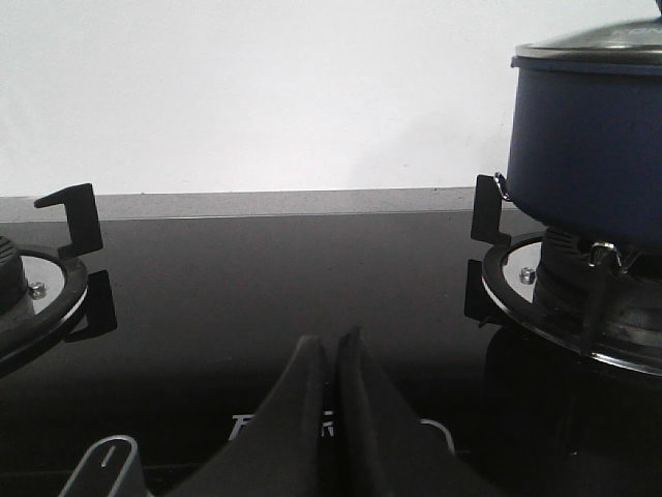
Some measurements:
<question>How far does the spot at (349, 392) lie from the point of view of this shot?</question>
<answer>About 9.0 centimetres.</answer>
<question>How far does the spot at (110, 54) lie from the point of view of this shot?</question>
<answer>About 49.7 centimetres.</answer>
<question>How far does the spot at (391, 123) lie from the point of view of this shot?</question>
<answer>About 53.8 centimetres.</answer>
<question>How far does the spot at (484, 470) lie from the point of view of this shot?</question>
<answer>About 20.6 centimetres.</answer>
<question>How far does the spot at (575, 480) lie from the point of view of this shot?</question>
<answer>About 20.2 centimetres.</answer>
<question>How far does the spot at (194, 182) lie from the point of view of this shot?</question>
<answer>About 55.2 centimetres.</answer>
